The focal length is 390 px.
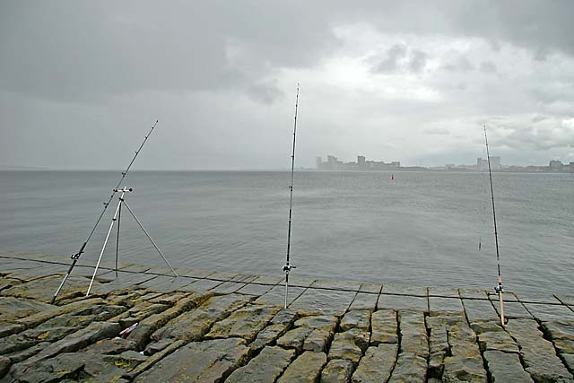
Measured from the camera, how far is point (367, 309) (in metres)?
5.73

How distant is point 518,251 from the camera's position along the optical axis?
46.5 ft

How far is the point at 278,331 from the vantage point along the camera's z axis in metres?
4.84

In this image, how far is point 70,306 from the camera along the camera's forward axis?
5.55m

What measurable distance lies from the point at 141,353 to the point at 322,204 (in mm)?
28686

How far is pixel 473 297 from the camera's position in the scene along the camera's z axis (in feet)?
20.3

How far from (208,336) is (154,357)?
714 mm

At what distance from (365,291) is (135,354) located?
380 cm

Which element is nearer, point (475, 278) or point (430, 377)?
point (430, 377)

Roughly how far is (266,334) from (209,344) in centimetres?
71

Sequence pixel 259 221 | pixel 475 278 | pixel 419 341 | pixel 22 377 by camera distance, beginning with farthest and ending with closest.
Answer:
pixel 259 221, pixel 475 278, pixel 419 341, pixel 22 377

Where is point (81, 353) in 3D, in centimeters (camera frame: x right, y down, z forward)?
(-223, 176, 422)

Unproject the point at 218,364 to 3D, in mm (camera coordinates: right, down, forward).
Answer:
(-708, 1786, 4020)

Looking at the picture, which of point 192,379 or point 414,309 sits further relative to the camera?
point 414,309

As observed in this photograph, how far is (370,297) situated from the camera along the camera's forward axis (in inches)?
248

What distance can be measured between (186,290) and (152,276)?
4.25 feet

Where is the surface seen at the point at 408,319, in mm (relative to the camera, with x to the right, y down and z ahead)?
(1634, 1724, 5238)

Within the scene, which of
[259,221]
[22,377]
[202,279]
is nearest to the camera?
[22,377]

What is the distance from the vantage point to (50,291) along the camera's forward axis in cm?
644

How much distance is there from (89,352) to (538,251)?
49.0ft

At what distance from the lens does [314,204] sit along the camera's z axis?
3266 cm

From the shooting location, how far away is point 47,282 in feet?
22.8

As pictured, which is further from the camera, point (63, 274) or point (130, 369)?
point (63, 274)
